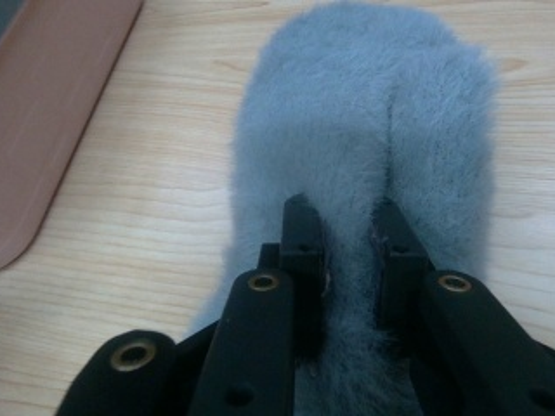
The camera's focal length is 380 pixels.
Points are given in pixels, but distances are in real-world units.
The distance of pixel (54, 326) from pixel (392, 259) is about 7.7 in.
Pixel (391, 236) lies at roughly 3.2 in from the camera.
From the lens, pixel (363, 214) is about 3.8 in away.
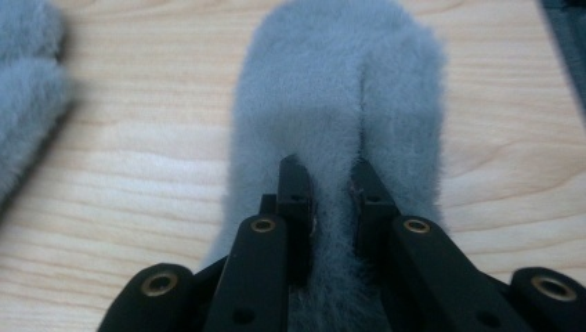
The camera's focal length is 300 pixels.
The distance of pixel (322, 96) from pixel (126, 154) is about 4.0 in.
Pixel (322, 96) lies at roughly 4.0 in from the camera.
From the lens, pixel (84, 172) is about 5.6 in away.
